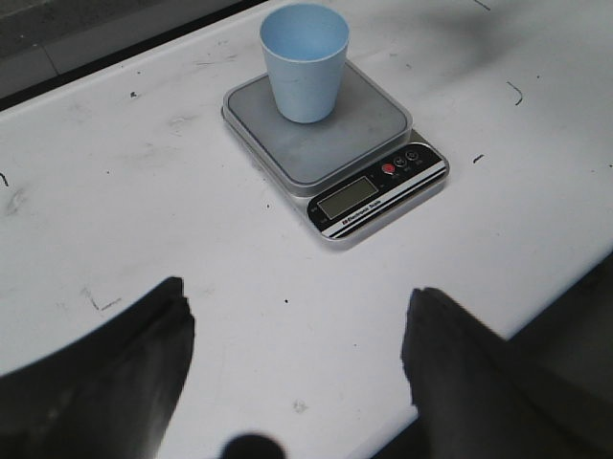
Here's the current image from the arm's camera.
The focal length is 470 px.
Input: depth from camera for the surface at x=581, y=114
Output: Around 50.3 cm.
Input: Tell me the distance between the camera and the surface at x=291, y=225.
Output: Around 42.8 cm.
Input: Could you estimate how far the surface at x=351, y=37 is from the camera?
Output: Around 57.7 cm.
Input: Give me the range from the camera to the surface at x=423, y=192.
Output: Around 43.0 cm.
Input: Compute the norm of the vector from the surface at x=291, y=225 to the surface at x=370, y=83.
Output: Around 17.0 cm.
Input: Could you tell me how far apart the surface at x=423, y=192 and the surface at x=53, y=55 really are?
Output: Around 41.5 cm.
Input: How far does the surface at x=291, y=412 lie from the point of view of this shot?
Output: Around 33.9 cm.
